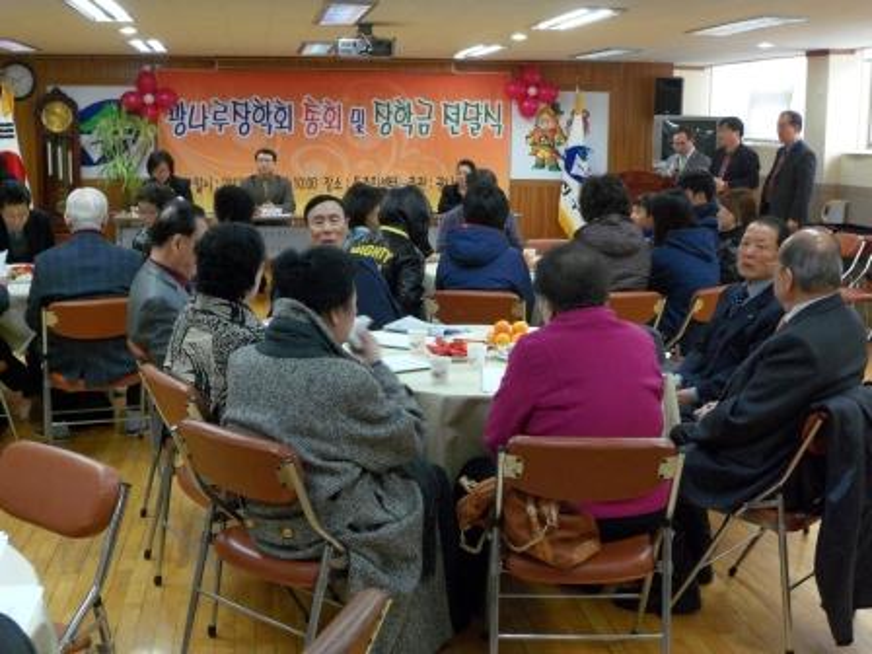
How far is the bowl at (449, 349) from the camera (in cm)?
422.0
